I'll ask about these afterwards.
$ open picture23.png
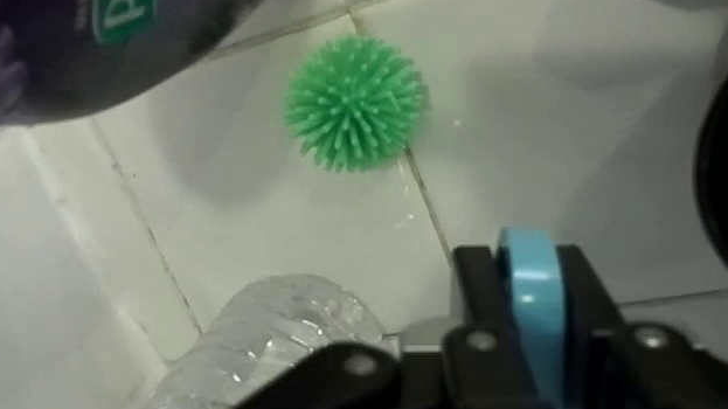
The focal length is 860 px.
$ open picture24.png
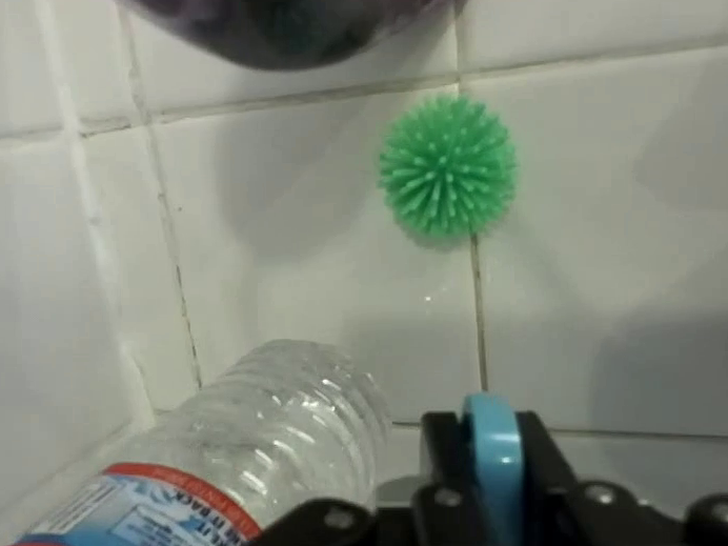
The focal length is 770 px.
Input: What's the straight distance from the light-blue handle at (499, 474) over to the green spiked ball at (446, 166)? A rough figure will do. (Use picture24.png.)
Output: 9 centimetres or so.
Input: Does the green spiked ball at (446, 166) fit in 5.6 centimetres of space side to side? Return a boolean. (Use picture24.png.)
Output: True
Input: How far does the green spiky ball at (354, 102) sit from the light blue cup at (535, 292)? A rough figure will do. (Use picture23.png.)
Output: About 10 centimetres, straight-line.
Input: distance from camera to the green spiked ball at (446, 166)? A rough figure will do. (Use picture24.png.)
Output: 21 centimetres or so.
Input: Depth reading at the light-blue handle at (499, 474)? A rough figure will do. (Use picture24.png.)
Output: The camera is 15 centimetres from the light-blue handle at (499, 474).
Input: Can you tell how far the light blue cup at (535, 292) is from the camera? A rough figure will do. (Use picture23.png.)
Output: Roughly 15 centimetres.
